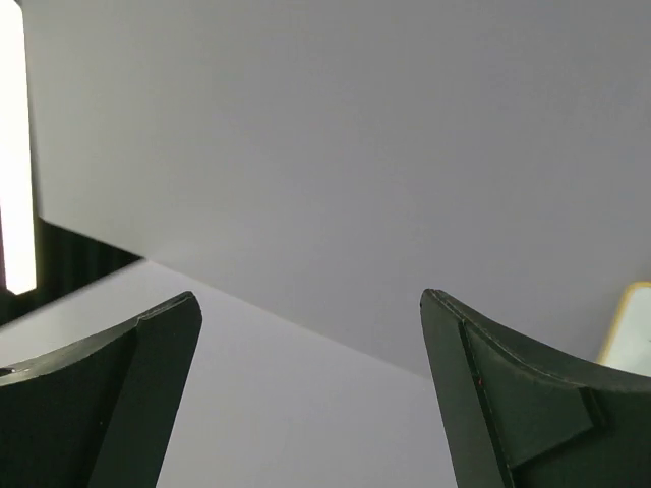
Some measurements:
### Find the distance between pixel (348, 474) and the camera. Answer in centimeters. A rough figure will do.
48

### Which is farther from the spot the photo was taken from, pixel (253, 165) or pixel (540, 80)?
pixel (253, 165)

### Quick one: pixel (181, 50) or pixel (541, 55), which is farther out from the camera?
pixel (181, 50)

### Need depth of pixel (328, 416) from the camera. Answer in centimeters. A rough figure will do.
55

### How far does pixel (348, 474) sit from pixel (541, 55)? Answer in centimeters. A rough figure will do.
56

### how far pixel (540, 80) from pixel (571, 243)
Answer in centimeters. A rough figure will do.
22

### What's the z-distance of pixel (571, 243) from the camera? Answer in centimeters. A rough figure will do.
53

